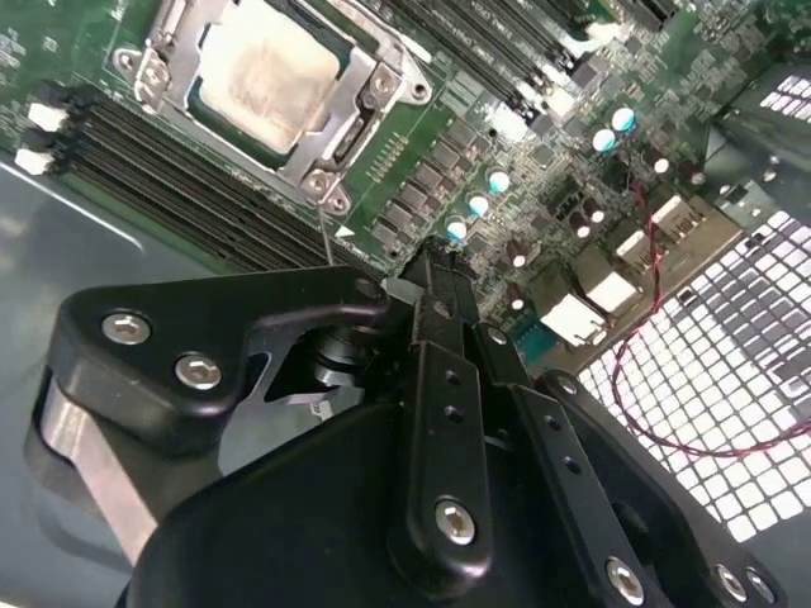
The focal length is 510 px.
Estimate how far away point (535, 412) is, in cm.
9.2
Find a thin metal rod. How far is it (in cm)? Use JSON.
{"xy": [326, 238], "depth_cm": 21.8}
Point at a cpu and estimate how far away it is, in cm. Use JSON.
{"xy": [266, 69], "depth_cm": 17.7}
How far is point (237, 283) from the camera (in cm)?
9.0
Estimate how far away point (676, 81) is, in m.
0.181
